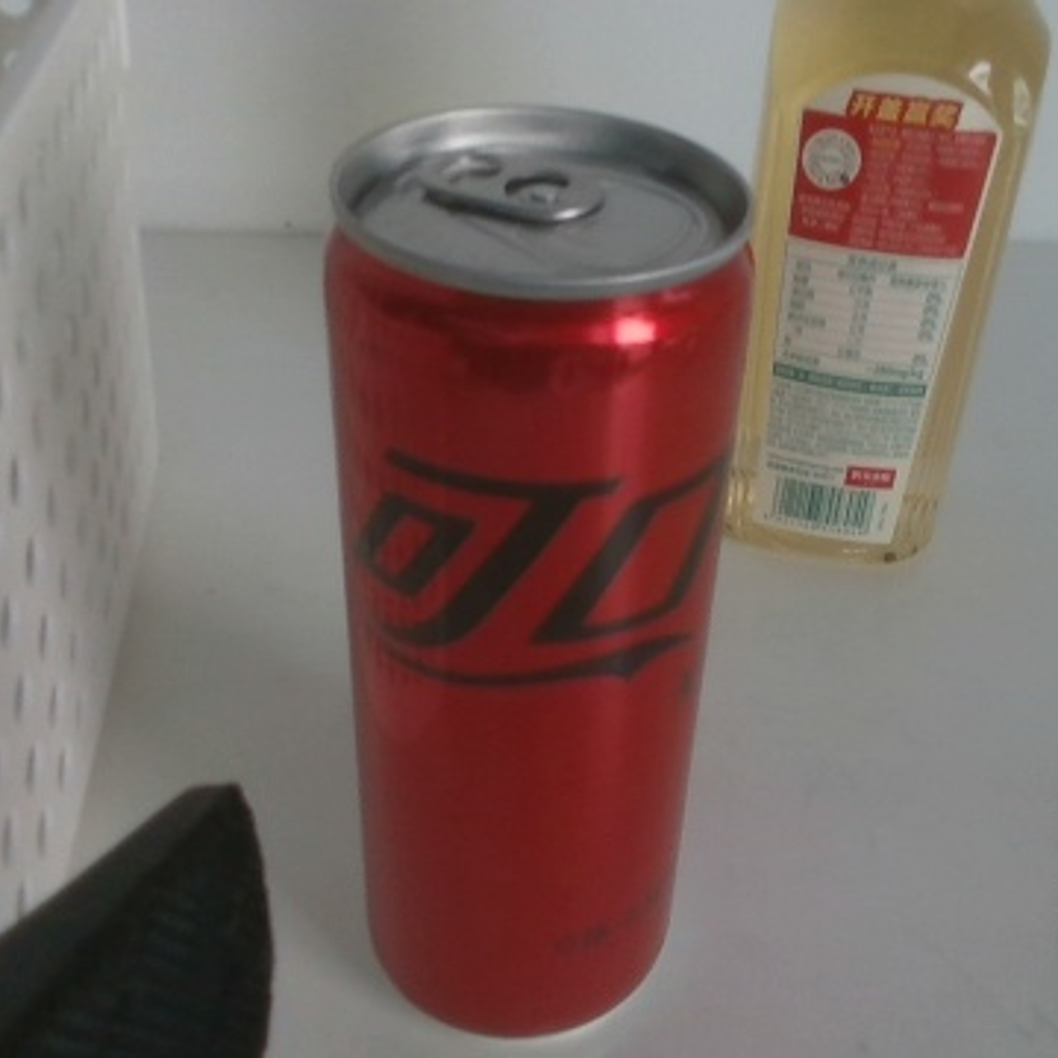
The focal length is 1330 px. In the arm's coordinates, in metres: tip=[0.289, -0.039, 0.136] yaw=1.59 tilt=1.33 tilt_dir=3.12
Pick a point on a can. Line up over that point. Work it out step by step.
Can: pixel (536, 559)
Where the gripper would land: below the image
Offset right in the image: about -0.014 m
Offset up in the image: about 0.056 m
Image right, in the arm's axes = (cos(yaw), sin(yaw)) = (cos(1.59), sin(1.59)) = (-0.019, 1.000)
Image up, in the arm's axes = (-sin(yaw), cos(yaw)) = (-1.000, -0.019)
Move = offset right * image right + offset up * image up = -0.014 * (-0.019, 1.000) + 0.056 * (-1.000, -0.019) = (-0.056, -0.015) m
Target = tip + move = (0.289, -0.039) + (-0.056, -0.015) = (0.233, -0.054) m
Length of the move = sqrt((-0.056)^2 + (-0.015)^2) = 0.058 m
Lined up before moving (within 0.02 m)? 0.058 >= 0.02, so no
